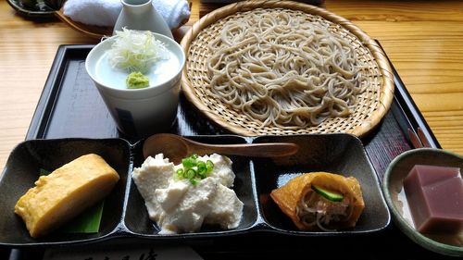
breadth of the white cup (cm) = 8.8
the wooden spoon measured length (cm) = 12.8
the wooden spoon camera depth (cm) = 45.8
